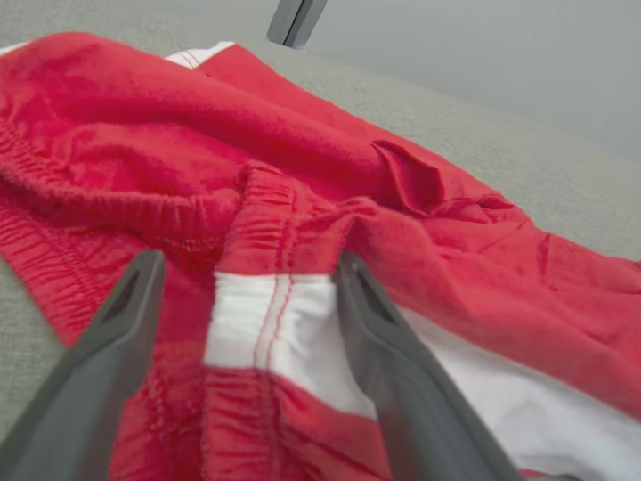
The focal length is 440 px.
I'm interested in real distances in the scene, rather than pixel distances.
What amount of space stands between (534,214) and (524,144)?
10.8cm

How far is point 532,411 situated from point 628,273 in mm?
124

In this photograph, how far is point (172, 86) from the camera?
15.6cm

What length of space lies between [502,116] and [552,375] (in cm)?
30.9

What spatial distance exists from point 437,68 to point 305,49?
226 mm

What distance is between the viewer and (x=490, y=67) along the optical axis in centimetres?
75.1

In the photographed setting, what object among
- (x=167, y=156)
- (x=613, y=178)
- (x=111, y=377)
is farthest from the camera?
(x=613, y=178)

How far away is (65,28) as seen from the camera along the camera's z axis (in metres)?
0.214

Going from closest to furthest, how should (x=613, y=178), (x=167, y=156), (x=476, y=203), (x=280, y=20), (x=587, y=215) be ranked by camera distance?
(x=167, y=156), (x=476, y=203), (x=587, y=215), (x=613, y=178), (x=280, y=20)

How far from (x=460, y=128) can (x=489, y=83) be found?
50.8 centimetres

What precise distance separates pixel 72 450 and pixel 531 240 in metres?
0.236

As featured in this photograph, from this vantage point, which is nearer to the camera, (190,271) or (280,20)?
(190,271)

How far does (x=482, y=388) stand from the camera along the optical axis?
14.8 cm

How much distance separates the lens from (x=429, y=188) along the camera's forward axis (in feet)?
0.627

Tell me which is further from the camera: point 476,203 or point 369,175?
point 476,203

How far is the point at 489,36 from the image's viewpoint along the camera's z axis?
705 millimetres

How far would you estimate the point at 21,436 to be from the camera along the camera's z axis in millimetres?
55

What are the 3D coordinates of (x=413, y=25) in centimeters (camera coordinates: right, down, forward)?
(13.6, -31.8, 65.9)

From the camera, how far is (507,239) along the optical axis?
230mm

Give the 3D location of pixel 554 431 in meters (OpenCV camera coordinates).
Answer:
(0.077, 0.064, 0.156)

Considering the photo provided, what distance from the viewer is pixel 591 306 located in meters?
0.208

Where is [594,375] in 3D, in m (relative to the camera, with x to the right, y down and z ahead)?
(0.091, 0.045, 0.158)

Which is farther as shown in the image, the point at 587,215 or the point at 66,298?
the point at 587,215
